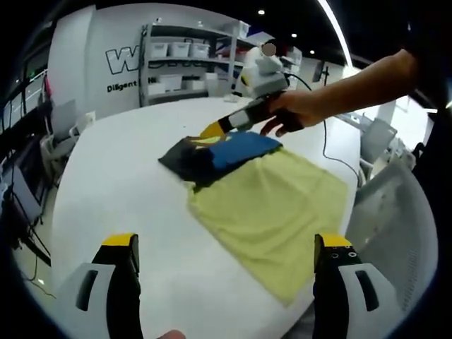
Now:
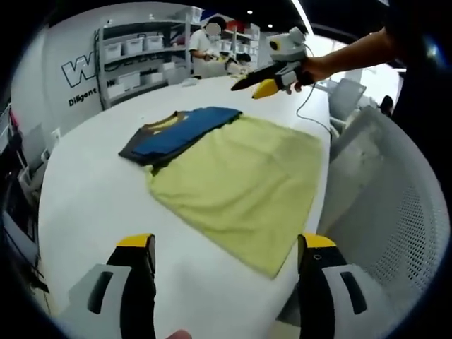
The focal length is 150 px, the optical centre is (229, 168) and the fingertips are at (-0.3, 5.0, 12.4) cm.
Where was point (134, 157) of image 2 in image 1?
[176, 169]
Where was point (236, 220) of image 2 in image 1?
[267, 252]
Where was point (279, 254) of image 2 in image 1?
[295, 287]
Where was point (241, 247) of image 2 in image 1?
[267, 277]
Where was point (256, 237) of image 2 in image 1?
[281, 270]
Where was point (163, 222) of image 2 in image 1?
[199, 241]
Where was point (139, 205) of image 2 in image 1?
[177, 219]
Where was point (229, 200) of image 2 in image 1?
[264, 233]
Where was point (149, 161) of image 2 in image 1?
[192, 177]
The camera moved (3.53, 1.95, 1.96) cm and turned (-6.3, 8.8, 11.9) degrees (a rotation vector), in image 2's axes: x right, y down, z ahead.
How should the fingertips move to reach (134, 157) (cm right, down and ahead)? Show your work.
In image 1: (176, 169)
Lens distortion: too large to triangulate
Depth by eye: about 26.4 cm
Right of the camera: about -19.4 cm
Down from the camera: about -2.3 cm
Offset = (right, down, depth) - fingertips = (-19.4, -2.3, 26.4) - (-0.3, 5.0, 12.4) = (-19.1, -7.3, 14.0) cm
Is that point where the fingertips would close? no
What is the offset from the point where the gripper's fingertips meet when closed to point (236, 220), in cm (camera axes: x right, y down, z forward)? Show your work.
In image 1: (267, 252)
Lens distortion: too large to triangulate
Depth by eye: about 17.9 cm
Right of the camera: about 0.9 cm
Down from the camera: about 6.4 cm
Offset = (right, down, depth) - fingertips = (0.9, 6.4, 17.9) - (-0.3, 5.0, 12.4) = (1.2, 1.4, 5.5) cm
Is that point where the fingertips would close? no
